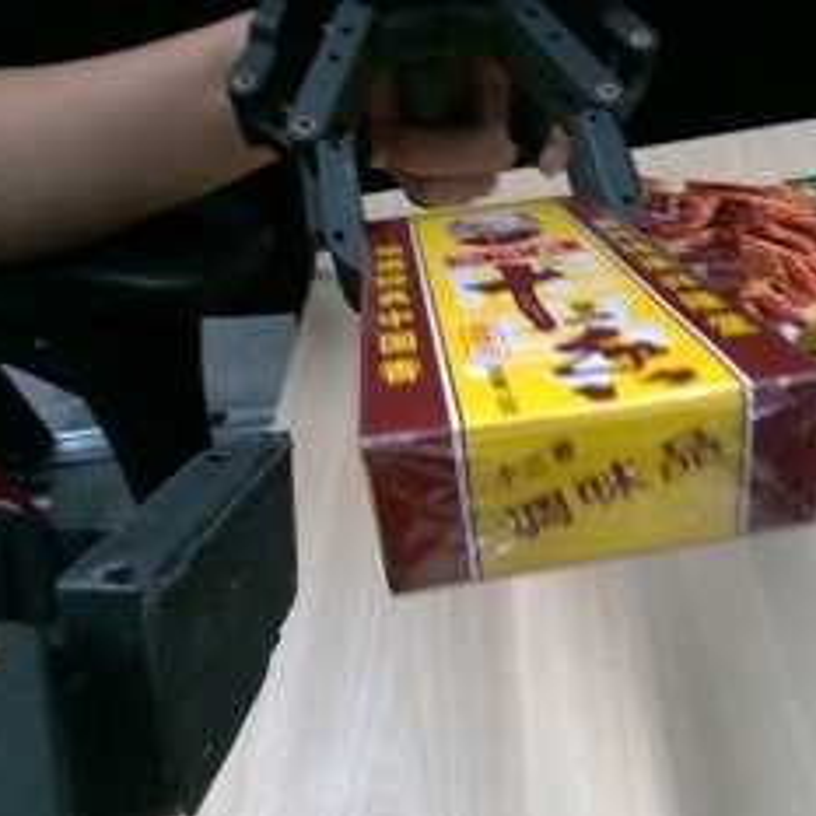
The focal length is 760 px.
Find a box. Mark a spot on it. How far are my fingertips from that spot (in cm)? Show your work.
Where the fingertips would meet: at (557, 464), depth ~ 11.2 cm
Box: at (593, 415), depth ~ 10.6 cm
Ahead = object depth - fingertip depth = 10.6 - 11.2 = -0.6 cm
Right of the fingertips ~ 0.5 cm
Down from the fingertips ~ -0.7 cm
Distance = sqrt(ahead**2 + right**2 + down**2) = sqrt((-0.6)**2 + 0.5**2 + (-0.7)**2) = 1.0 cm
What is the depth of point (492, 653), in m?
0.246
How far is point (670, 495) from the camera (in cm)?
10.9
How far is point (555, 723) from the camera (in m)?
0.225
